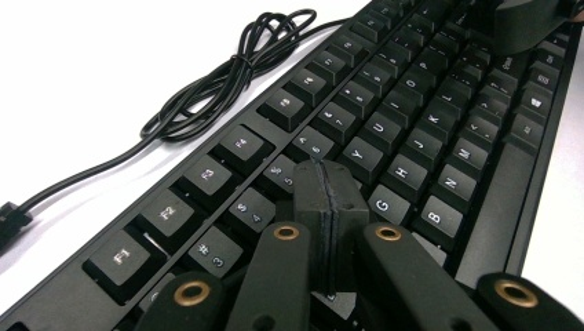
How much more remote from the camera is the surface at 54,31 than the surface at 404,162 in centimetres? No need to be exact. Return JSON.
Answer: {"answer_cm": 5}
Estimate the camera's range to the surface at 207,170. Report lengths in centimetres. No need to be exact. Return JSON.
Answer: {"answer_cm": 11}
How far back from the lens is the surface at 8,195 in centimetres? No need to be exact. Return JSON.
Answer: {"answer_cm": 12}
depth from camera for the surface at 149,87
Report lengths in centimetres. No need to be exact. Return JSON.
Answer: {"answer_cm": 16}
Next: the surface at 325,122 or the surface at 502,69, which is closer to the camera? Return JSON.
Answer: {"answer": "surface at 325,122"}
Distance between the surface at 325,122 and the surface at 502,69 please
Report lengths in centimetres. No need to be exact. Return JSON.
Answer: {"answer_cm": 12}
